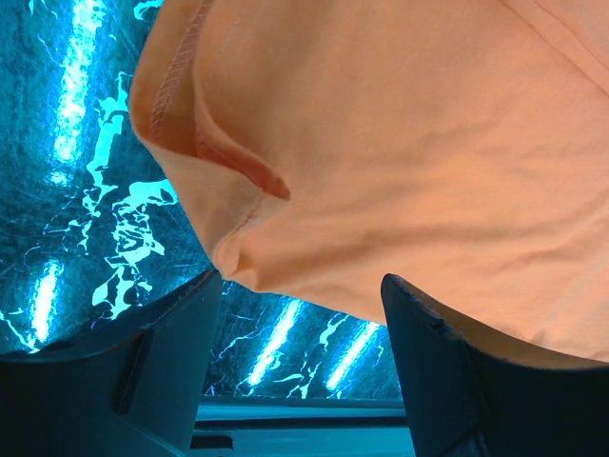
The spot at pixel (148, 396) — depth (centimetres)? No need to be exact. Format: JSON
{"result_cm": 8}
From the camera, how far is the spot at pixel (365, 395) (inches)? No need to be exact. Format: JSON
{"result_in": 13}
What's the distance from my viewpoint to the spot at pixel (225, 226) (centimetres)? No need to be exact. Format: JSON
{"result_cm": 18}
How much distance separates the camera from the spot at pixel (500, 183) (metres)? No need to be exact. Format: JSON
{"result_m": 0.22}
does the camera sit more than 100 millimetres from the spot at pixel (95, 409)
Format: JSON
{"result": false}
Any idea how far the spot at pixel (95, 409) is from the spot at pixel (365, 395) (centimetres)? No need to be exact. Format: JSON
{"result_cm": 30}
